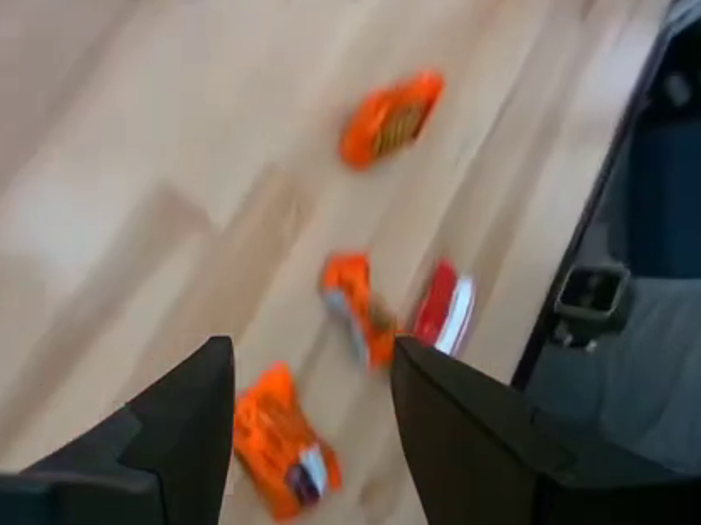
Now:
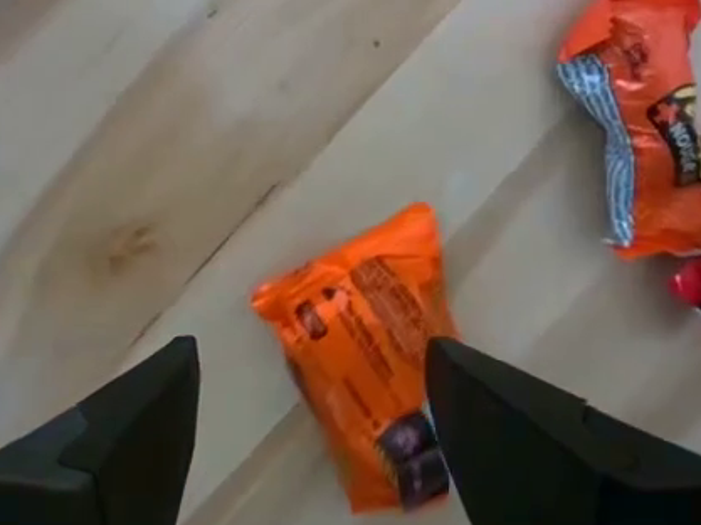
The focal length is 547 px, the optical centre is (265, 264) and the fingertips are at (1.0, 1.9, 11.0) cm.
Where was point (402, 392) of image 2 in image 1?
[289, 454]
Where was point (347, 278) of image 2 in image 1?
[255, 405]
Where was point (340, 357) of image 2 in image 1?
[259, 443]
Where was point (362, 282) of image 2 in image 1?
[262, 406]
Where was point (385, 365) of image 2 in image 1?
[279, 442]
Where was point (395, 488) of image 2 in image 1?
[296, 503]
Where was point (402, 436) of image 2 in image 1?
[294, 474]
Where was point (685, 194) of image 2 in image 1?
[383, 337]
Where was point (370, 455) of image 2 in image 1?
[283, 487]
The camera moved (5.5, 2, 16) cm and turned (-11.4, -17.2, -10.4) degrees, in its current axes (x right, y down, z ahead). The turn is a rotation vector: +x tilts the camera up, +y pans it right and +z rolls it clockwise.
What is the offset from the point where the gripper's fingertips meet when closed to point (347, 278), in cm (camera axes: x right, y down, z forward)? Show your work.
In image 1: (255, 405)
Lens distortion: small
Without the rotation = (255, 405) rotated by (11.4, 17.2, 10.4) degrees = (405, 307)
Shift in x = 405 - 347 = 58 px
Pixels from centre = 405 - 265 = 140 px
Depth = (focal length * move right - pixels from centre * move ahead) / shift = (547 * 5.5 - 140 * 16) / 58 = (3008.5 - 2240) / 58 = 768.5 / 58 = 13.2 cm
Right of the camera = (x - centre x) * depth / focal length = (347 - 265) * 13.2 / 547 = 2.0 cm
Down from the camera = (y - centre y) * depth / focal length = (278 - 264) * 13.2 / 547 = 0.3 cm
From the fingertips = (right, down, depth) - fingertips = (2.0, 0.3, 13.2) - (1.0, 1.9, 11.0) = (1.0, -1.6, 2.2) cm
Would the fingertips close on that exact spot? no
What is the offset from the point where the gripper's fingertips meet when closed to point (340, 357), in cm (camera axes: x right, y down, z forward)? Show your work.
In image 1: (259, 443)
Lens distortion: small
Without the rotation = (259, 443) rotated by (11.4, 17.2, 10.4) degrees = (401, 343)
Shift in x = 401 - 340 = 61 px
Pixels from centre = 401 - 265 = 136 px
Depth = (focal length * move right - pixels from centre * move ahead) / shift = (547 * 5.5 - 136 * 16) / 61 = (3008.5 - 2176) / 61 = 832.5 / 61 = 13.6 cm
Right of the camera = (x - centre x) * depth / focal length = (340 - 265) * 13.6 / 547 = 1.9 cm
Down from the camera = (y - centre y) * depth / focal length = (357 - 264) * 13.6 / 547 = 2.3 cm
From the fingertips = (right, down, depth) - fingertips = (1.9, 2.3, 13.6) - (1.0, 1.9, 11.0) = (0.9, 0.4, 2.6) cm
Would the fingertips close on that exact spot? no
